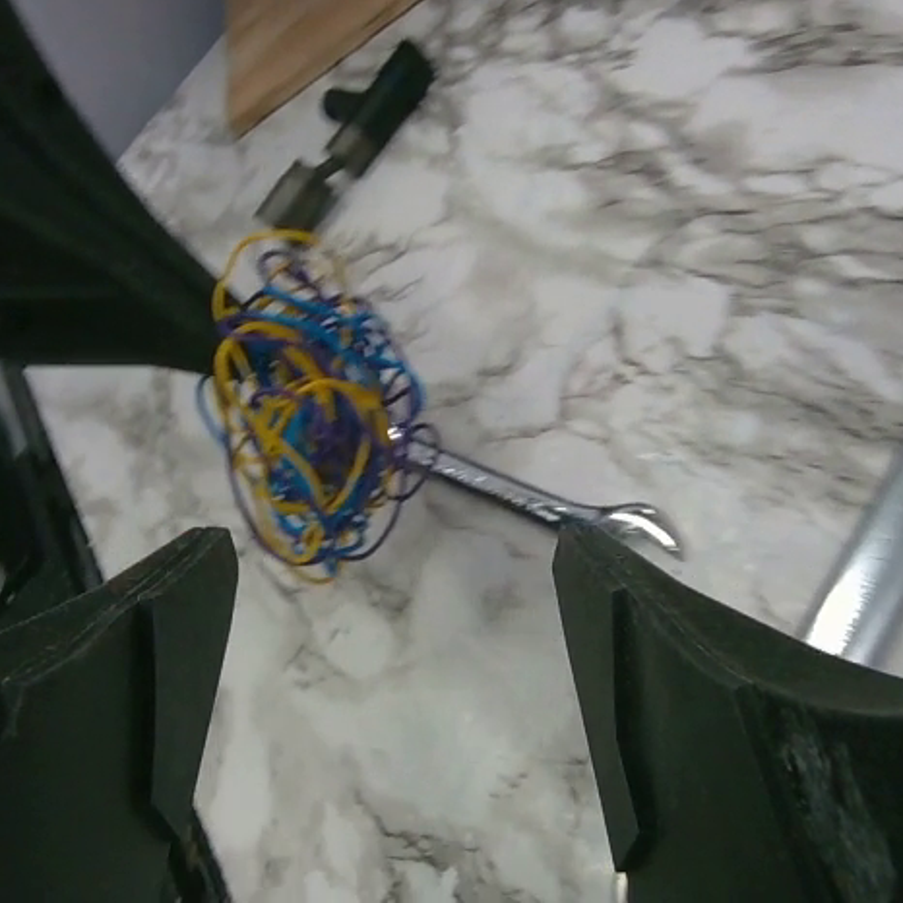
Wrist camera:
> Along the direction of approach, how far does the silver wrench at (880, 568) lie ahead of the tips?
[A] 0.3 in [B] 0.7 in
B
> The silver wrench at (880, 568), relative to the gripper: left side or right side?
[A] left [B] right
B
